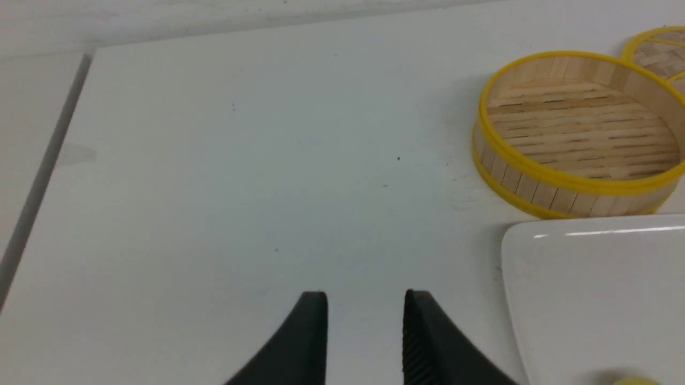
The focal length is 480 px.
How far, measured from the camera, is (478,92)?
650 millimetres

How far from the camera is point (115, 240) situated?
52.7cm

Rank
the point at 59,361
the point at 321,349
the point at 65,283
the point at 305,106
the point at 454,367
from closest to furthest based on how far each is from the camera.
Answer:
the point at 454,367, the point at 321,349, the point at 59,361, the point at 65,283, the point at 305,106

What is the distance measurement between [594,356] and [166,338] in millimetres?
380

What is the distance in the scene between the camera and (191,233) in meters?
0.526

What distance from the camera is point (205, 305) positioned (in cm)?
47.0

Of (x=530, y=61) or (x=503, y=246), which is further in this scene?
(x=530, y=61)

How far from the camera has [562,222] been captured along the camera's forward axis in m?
0.487

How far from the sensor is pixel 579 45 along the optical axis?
700mm

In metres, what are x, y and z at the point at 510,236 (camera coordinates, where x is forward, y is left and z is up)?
(0.484, -0.165, -0.038)

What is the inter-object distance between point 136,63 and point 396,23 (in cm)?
40.5

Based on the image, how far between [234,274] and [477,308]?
241 millimetres

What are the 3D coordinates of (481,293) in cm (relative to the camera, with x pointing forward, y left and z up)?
(46.1, -13.0, -9.1)

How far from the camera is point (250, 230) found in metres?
0.525

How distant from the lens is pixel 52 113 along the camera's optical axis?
67.5 cm

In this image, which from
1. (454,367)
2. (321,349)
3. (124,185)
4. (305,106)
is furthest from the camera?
(305,106)

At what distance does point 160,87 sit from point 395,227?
1.352 feet

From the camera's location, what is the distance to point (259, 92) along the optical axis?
2.217 ft

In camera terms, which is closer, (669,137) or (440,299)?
(440,299)

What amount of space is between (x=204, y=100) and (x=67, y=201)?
216 mm

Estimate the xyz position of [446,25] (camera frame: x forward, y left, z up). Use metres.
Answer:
(0.756, -0.157, 0.270)

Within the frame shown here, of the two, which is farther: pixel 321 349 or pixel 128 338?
pixel 128 338
